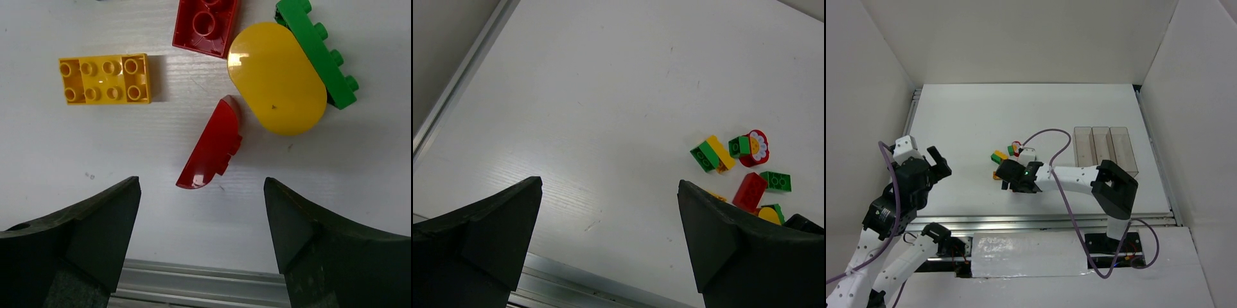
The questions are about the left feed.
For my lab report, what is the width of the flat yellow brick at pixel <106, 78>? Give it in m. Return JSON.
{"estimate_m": 0.031}
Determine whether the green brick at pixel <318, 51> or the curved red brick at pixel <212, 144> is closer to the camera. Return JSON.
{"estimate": "green brick"}
